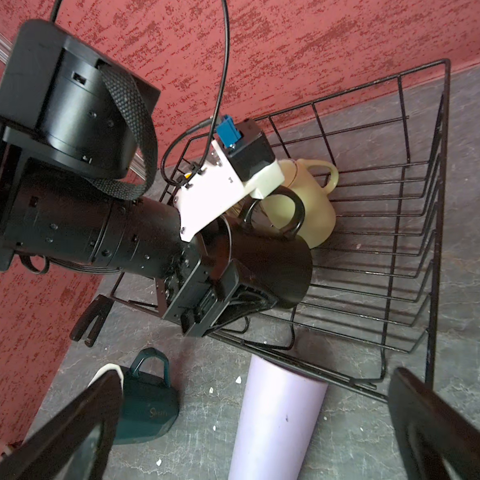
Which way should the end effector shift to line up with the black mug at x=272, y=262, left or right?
With the gripper as reference, the black mug at x=272, y=262 sits to the right.
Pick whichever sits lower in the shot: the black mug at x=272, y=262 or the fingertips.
In the shot, the fingertips appear lower than the black mug at x=272, y=262.
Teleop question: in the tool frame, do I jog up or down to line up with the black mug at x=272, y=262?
For pointing at the black mug at x=272, y=262, the required vertical shift in the tool frame is down.
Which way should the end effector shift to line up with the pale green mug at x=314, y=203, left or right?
With the gripper as reference, the pale green mug at x=314, y=203 sits to the right.
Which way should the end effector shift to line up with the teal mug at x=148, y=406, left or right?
With the gripper as reference, the teal mug at x=148, y=406 sits to the left.
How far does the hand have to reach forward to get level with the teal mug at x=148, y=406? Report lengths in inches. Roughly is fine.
Ignoring sideways offset, the teal mug at x=148, y=406 is ahead of the fingertips along the tool axis by 6 inches.
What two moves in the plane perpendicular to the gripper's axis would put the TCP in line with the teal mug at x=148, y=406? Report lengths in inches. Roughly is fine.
To center the teal mug at x=148, y=406 on the tool axis, the gripper moves 5 inches left and 10 inches down.
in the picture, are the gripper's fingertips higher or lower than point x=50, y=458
In the picture, the gripper's fingertips appear higher than point x=50, y=458.
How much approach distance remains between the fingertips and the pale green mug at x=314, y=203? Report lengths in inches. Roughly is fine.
The approach depth from the fingertips to the pale green mug at x=314, y=203 is about 10 inches.
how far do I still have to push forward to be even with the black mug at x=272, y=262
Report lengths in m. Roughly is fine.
The forward offset of the black mug at x=272, y=262 from the gripper's fingertips along the tool axis is 0.15 metres.
